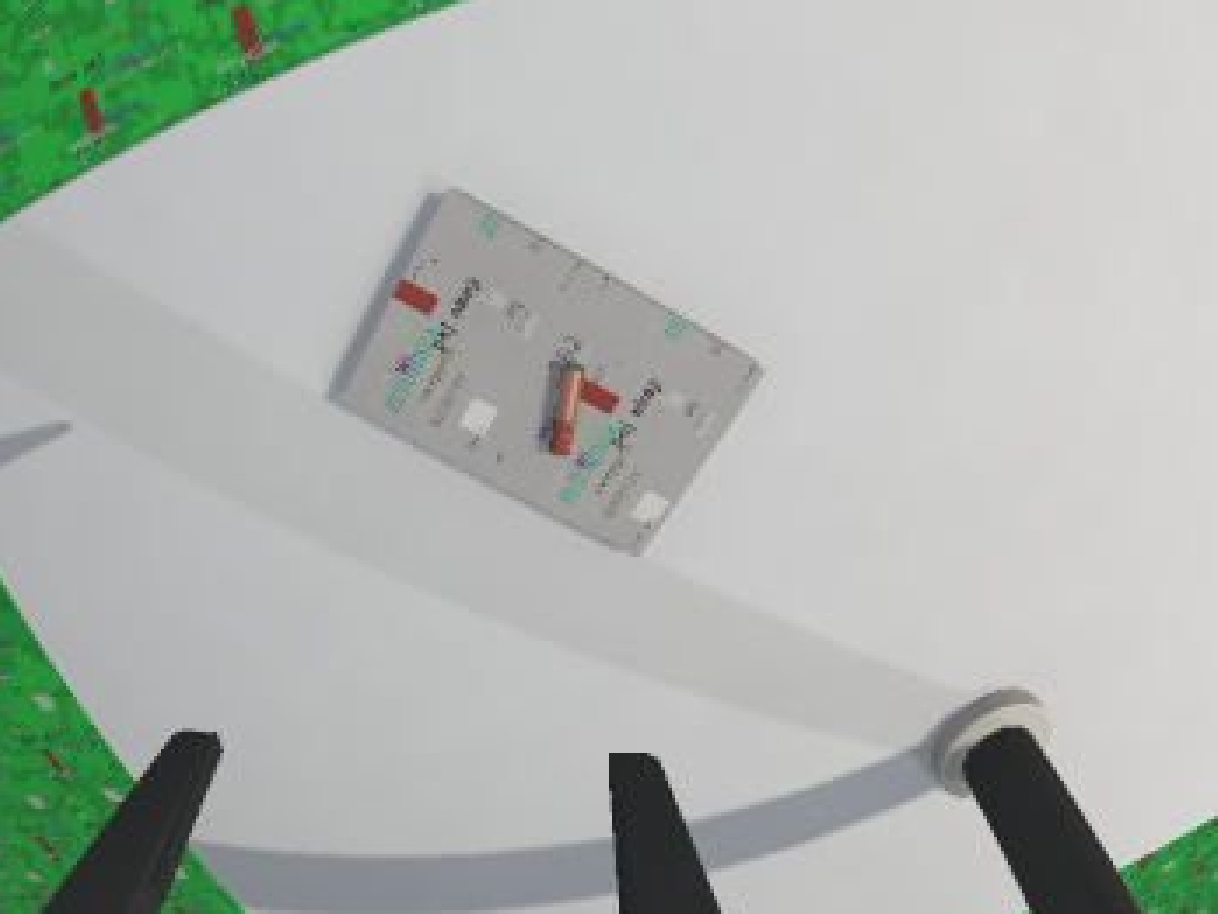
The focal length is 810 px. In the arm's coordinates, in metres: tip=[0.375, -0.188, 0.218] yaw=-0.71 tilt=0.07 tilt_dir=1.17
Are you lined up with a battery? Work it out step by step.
Battery: pixel (565, 411)
Spot straight below the gripper: (511, 320)
Error right in the picture ≈ 0.026 m
Error up in the picture ≈ -0.041 m
Picture right, in the arm's axes = (cos(yaw), sin(yaw)) = (cos(-0.71), sin(-0.71)) = (0.758, -0.652)
Picture up, in the arm's axes = (-sin(yaw), cos(yaw)) = (0.652, 0.758)
Move = error right * picture right + error up * picture up = 0.026 * (0.758, -0.652) + (-0.041) * (0.652, 0.758) = (-0.007, -0.048) m
Target = tip + move = (0.375, -0.188) + (-0.007, -0.048) = (0.368, -0.236) m
Distance to move = sqrt((-0.007)^2 + (-0.048)^2) = 0.049 m
Lined up (within 0.02 m)? 0.049 >= 0.02, so no
